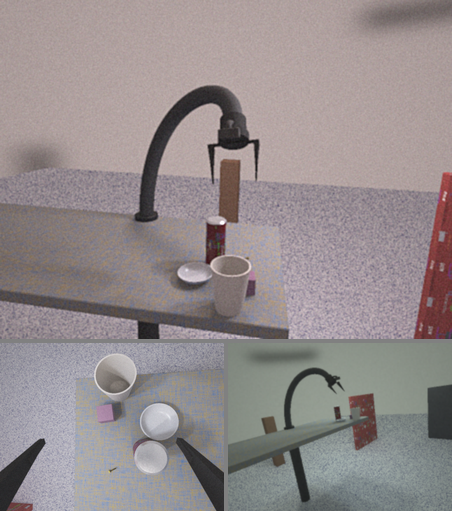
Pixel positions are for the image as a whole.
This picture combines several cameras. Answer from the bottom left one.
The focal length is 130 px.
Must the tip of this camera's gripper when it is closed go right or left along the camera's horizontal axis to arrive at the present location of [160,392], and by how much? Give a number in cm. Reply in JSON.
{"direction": "right", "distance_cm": 12.5}

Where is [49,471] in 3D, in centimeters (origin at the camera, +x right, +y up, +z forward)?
(-53.9, -38.6, 113.9)

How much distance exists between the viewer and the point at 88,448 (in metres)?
0.36

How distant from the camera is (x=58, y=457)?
1.14m

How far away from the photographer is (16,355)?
4.168 feet

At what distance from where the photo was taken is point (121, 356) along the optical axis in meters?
0.26

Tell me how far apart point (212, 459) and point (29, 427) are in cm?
132.0

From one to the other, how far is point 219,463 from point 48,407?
1223mm

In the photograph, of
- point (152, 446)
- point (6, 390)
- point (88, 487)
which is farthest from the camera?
point (6, 390)

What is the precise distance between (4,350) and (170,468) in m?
1.75

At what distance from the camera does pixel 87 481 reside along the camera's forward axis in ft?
1.15

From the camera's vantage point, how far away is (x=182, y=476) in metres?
0.32

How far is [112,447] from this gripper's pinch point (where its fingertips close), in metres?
0.25

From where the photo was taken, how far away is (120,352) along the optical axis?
3.707 ft

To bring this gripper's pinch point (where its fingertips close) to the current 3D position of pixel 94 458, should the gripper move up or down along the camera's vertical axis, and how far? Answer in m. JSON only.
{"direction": "down", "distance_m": 0.073}

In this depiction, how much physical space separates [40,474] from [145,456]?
3.975ft

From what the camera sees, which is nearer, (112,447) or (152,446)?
(152,446)

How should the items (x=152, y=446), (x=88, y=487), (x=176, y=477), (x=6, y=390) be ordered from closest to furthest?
(x=152, y=446), (x=176, y=477), (x=88, y=487), (x=6, y=390)

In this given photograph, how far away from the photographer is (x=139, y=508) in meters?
0.33

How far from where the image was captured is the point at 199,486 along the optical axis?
312mm

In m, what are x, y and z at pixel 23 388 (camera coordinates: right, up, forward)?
(-0.821, 0.353, 1.233)

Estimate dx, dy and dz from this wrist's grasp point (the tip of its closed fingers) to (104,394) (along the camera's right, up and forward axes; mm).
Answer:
(-18, 97, 256)

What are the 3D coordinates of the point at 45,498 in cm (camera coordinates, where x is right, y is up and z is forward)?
(-55.9, -60.4, 112.6)

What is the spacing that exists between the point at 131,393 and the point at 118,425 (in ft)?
0.30

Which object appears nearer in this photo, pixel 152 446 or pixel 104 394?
pixel 152 446

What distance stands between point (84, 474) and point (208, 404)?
0.36m
